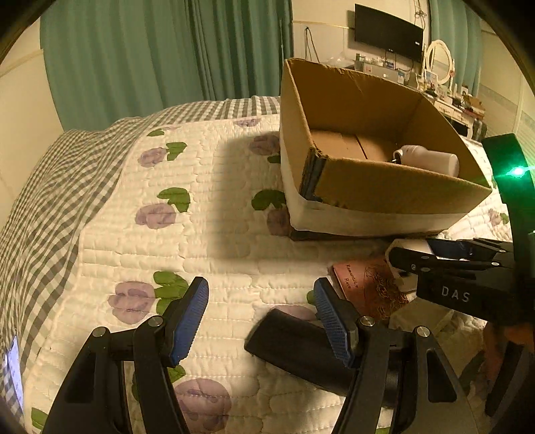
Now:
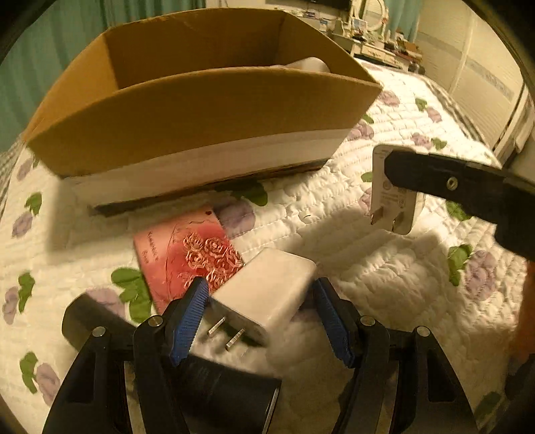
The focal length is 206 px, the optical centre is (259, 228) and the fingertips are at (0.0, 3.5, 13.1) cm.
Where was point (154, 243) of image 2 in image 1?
[353, 274]
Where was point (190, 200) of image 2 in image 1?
[363, 244]
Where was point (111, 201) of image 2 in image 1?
[324, 231]
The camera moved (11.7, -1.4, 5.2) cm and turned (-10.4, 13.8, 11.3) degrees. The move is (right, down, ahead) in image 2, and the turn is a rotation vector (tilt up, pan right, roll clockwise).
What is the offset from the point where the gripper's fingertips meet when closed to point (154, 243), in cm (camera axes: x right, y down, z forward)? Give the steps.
In image 1: (353, 274)
Lens distortion: too large to triangulate
Estimated depth ≈ 13.2 cm
Right of the camera ≈ -7.4 cm
Down from the camera ≈ 1.1 cm
From the fingertips = (right, down, depth) − fingertips = (-7.4, 1.1, 13.2) − (0.0, 3.5, 13.1) = (-7.4, -2.4, 0.1) cm
Is that point where the fingertips would close? no
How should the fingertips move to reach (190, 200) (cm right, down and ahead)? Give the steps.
In image 1: (363, 244)
Lens distortion: too large to triangulate
Estimated depth ≈ 15.7 cm
Right of the camera ≈ -5.6 cm
Down from the camera ≈ -2.2 cm
From the fingertips = (right, down, depth) − fingertips = (-5.6, -2.2, 15.7) − (0.0, 3.5, 13.1) = (-5.6, -5.7, 2.6) cm
Is that point where the fingertips would close? no
